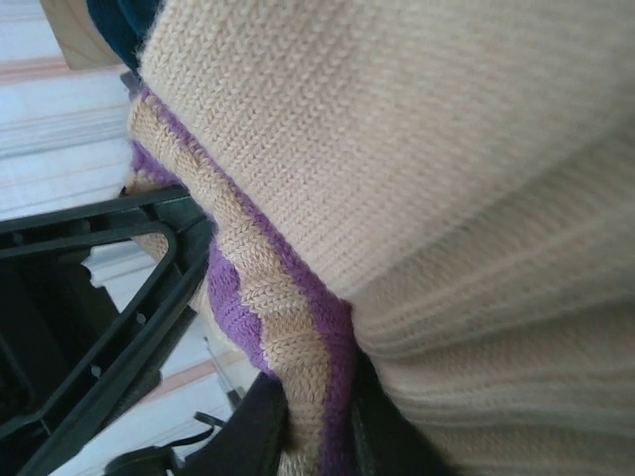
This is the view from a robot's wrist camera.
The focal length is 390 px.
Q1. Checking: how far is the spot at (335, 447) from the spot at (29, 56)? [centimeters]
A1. 70.6 cm.

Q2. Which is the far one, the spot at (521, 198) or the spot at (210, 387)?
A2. The spot at (210, 387).

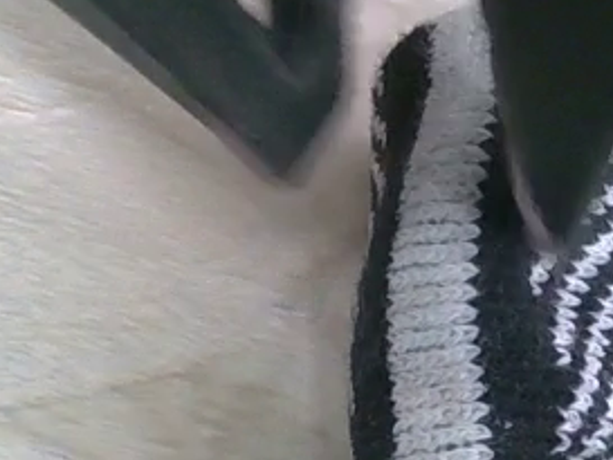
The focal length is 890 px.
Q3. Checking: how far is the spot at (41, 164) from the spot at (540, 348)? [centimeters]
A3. 6.4 cm.

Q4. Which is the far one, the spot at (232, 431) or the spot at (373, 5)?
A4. The spot at (373, 5).

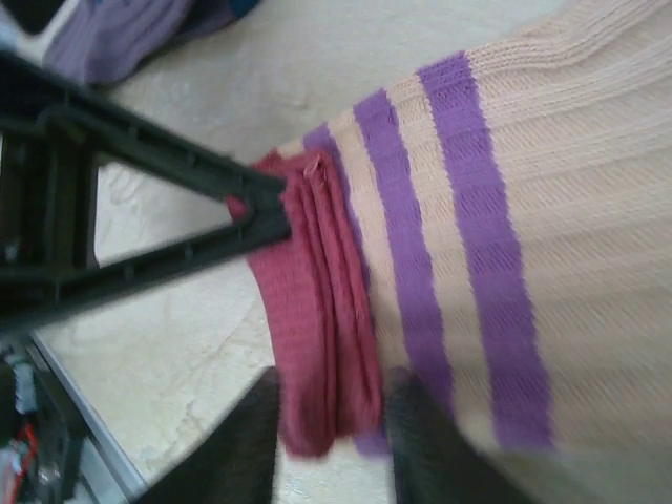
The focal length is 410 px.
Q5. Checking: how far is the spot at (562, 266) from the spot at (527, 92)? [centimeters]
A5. 3.9 cm.

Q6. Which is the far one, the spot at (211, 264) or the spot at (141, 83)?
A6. The spot at (141, 83).

